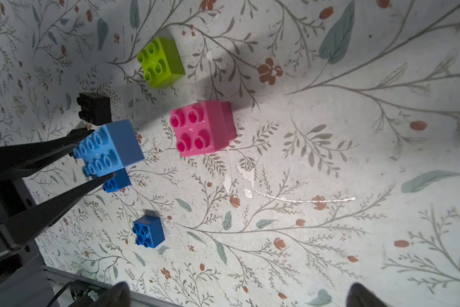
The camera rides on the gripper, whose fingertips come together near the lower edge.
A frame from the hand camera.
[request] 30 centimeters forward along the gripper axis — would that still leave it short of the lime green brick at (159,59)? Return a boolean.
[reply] False
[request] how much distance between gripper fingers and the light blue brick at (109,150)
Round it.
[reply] 14 centimeters
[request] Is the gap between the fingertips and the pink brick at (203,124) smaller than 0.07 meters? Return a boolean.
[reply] False
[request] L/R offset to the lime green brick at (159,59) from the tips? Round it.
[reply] 7 centimeters to the left
